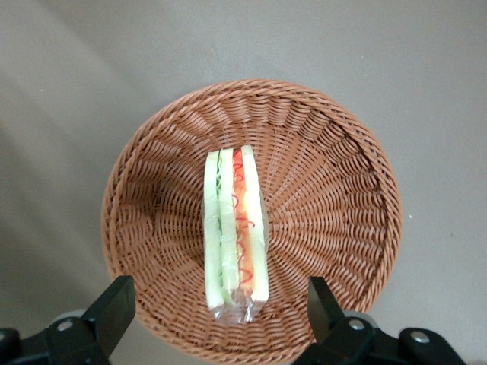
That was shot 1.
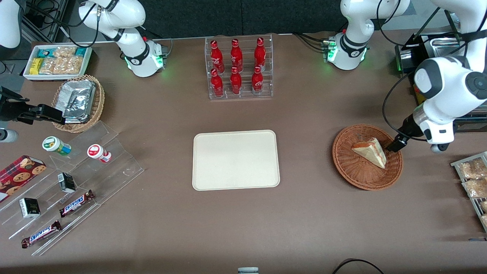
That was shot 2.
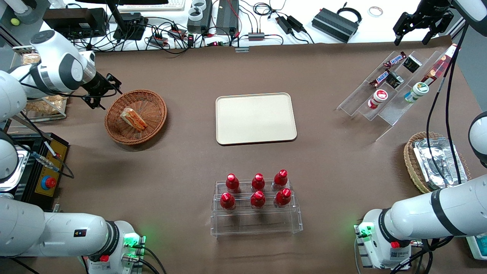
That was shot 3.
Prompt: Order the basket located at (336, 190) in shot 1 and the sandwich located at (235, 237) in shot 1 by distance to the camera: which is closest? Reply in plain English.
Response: The sandwich.

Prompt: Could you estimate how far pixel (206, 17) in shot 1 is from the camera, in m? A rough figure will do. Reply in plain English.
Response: I'd estimate 0.30 m.

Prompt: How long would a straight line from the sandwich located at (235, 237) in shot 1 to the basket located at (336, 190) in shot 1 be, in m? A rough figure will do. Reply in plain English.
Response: My estimate is 0.14 m.

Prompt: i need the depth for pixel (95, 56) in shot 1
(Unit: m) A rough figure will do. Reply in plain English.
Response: The depth is 0.30 m.

